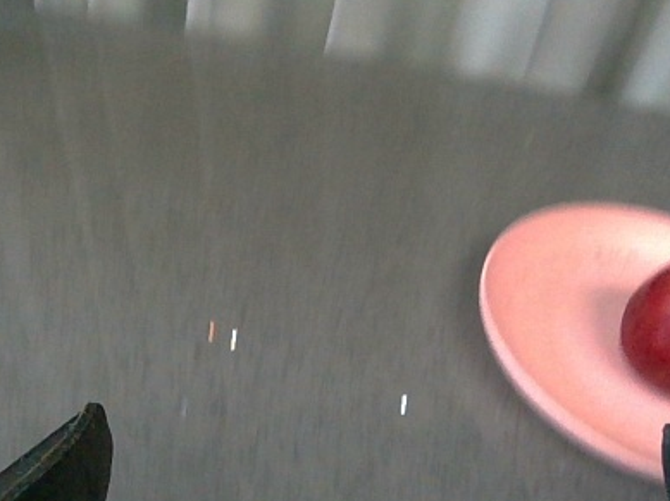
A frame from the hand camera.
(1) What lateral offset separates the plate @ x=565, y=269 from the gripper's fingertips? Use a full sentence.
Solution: The lateral move that lines the hand up with the plate @ x=565, y=269 is 6.3 in to the right.
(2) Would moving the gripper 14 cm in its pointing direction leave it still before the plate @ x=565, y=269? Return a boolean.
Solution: True
